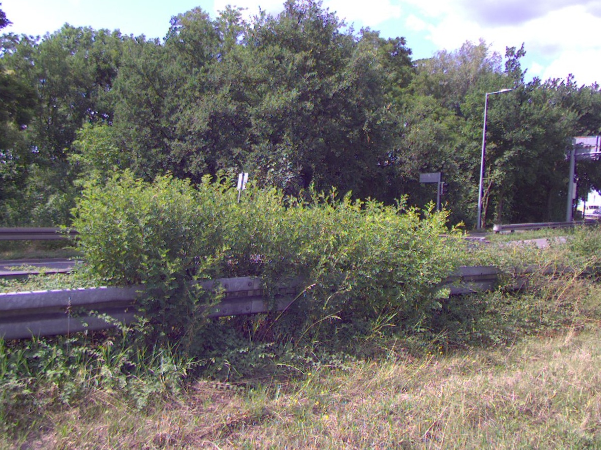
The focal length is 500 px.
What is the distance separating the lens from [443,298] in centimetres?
553

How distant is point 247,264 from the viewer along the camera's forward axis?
14.1ft

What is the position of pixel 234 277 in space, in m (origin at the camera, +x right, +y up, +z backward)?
(-0.54, -0.41, -4.03)

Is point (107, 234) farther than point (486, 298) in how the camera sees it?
No

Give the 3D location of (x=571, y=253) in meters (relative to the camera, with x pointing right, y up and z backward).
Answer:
(3.64, -0.36, -7.31)

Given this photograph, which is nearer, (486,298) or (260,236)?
(260,236)

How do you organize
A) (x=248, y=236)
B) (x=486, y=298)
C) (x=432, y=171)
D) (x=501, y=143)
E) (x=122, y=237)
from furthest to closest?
(x=501, y=143) > (x=432, y=171) > (x=486, y=298) > (x=248, y=236) > (x=122, y=237)

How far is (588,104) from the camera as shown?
43.6m

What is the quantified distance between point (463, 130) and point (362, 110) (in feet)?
65.9

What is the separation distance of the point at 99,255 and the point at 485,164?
3712 cm

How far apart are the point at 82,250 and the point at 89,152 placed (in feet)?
84.1

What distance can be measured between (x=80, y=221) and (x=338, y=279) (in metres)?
2.09

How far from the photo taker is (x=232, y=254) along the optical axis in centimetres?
422

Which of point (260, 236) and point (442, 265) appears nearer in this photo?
point (260, 236)

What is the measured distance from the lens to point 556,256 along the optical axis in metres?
6.95

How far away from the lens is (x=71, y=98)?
3734cm

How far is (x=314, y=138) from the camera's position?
820 inches

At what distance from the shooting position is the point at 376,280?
4.81 metres

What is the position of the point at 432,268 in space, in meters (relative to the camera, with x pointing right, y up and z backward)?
(1.21, -0.39, -4.89)

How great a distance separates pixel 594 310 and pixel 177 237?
5273mm

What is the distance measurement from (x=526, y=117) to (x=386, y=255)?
33806mm

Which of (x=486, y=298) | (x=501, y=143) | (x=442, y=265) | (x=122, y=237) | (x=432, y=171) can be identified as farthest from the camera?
(x=501, y=143)

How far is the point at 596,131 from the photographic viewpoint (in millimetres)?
43407
